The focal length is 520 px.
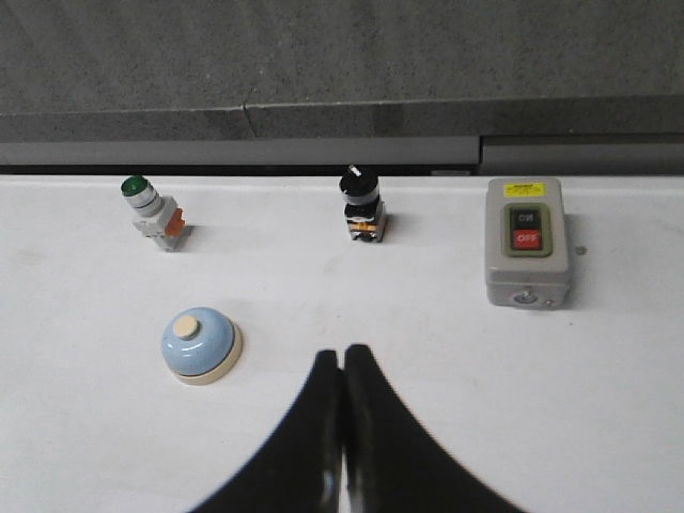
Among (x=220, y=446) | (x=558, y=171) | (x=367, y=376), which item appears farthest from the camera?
(x=558, y=171)

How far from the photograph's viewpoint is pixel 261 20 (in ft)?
2.039

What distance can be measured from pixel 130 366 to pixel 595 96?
1.452 feet

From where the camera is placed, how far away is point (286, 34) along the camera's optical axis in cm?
58.8

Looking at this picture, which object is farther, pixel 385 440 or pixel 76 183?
pixel 76 183

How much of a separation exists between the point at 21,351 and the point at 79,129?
0.245 metres

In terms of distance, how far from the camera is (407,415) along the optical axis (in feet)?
0.277

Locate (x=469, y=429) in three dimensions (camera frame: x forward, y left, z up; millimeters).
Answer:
(365, -90, -128)

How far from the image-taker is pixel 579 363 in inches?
14.96

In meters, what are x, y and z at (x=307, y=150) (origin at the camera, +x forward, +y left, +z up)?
(0.556, 0.033, 0.099)

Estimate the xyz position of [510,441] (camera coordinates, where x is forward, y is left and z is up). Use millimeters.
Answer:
(355, -115, -132)

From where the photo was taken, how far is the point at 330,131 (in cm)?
50.9

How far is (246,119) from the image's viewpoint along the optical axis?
51.6 centimetres

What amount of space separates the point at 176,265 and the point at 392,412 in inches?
18.43

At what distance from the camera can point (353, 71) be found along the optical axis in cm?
51.5

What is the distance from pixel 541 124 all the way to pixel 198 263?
0.340 meters

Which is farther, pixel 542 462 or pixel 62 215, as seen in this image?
pixel 62 215

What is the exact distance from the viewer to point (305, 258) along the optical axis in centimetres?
49.7

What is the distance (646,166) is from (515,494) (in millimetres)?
317

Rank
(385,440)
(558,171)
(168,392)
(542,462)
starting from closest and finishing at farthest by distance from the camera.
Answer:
(385,440) → (542,462) → (168,392) → (558,171)

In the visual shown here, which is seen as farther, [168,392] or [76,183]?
[76,183]

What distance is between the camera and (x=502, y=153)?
0.505 metres
